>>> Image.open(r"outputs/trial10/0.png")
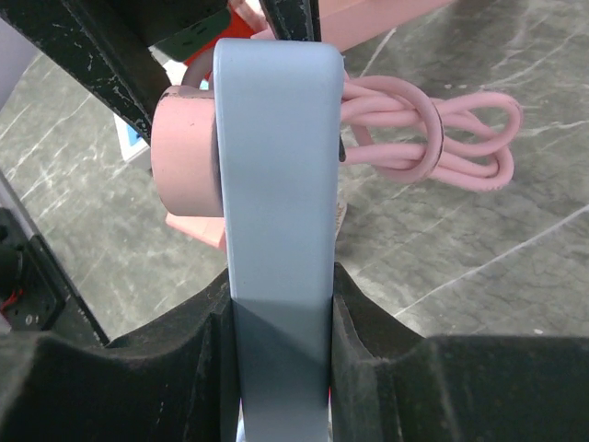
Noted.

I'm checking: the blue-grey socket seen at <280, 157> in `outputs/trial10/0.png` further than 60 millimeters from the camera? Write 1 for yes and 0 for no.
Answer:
1
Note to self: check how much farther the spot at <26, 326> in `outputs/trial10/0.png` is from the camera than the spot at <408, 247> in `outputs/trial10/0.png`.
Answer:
about 171 millimeters
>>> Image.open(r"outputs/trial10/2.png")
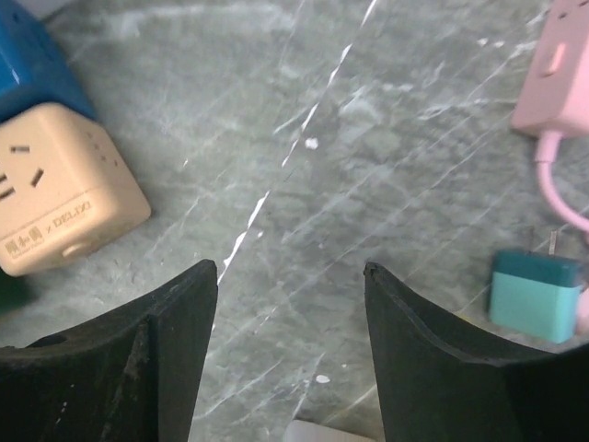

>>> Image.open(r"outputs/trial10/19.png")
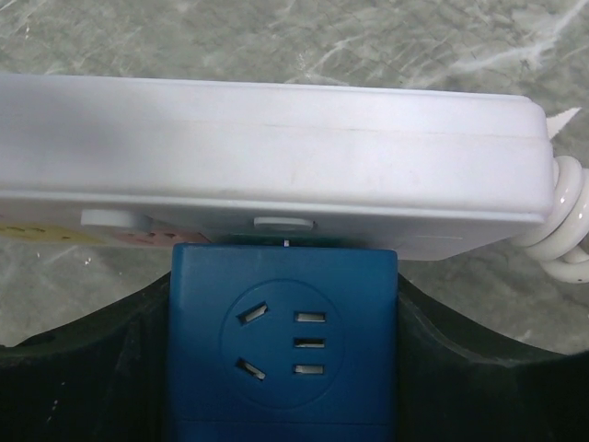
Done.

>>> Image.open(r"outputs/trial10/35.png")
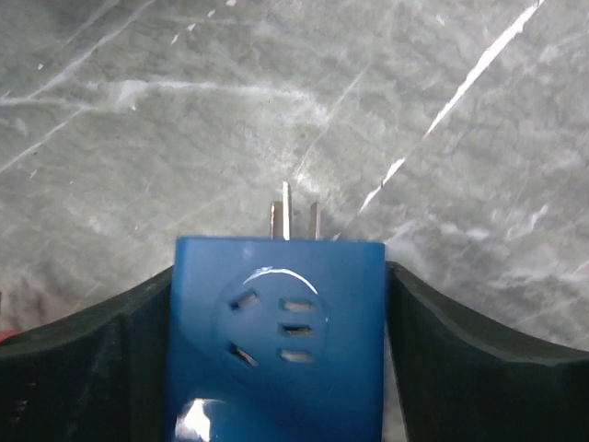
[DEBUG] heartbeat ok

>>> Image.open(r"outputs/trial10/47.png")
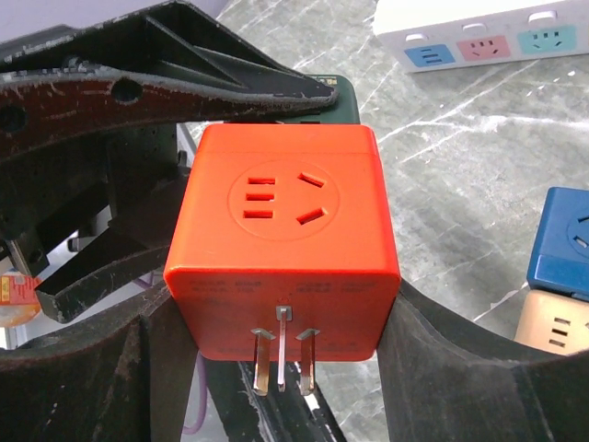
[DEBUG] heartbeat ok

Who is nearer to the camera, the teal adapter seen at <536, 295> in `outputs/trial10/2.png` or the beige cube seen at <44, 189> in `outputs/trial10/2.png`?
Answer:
the beige cube
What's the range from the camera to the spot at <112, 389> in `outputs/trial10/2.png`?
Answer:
about 70 millimeters
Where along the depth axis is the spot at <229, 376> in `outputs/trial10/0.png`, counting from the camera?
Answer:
about 112 millimeters
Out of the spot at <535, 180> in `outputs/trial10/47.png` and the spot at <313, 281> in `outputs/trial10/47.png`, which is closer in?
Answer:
the spot at <313, 281> in `outputs/trial10/47.png`
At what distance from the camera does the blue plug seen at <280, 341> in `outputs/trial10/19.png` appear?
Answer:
about 97 millimeters
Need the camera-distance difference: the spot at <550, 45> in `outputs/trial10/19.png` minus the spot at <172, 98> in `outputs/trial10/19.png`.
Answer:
about 103 millimeters
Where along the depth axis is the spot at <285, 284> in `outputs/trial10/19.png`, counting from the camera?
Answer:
about 99 millimeters
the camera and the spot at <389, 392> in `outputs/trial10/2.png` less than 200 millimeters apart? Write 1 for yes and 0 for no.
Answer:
1
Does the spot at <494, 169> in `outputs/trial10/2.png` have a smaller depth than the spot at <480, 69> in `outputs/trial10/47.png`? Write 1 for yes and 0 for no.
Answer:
1
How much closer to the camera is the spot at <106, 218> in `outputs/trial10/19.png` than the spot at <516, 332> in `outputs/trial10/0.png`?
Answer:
148 millimeters
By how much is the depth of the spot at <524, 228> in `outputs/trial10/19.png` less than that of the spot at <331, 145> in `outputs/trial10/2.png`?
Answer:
146 millimeters
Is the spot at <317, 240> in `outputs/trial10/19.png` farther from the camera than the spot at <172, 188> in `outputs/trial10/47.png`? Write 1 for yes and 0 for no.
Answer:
0
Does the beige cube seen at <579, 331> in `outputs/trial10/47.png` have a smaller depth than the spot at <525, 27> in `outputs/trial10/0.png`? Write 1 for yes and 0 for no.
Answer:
1
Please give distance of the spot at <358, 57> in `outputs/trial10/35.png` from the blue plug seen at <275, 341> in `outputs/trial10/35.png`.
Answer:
about 120 millimeters
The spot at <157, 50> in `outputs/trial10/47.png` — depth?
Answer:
about 153 millimeters
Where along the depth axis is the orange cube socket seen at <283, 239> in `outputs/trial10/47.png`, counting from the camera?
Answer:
about 101 millimeters
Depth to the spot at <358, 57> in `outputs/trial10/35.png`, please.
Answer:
about 163 millimeters
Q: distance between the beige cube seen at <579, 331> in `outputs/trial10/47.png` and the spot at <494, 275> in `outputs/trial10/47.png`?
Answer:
about 85 millimeters
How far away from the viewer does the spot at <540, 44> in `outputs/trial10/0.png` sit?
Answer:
about 269 millimeters
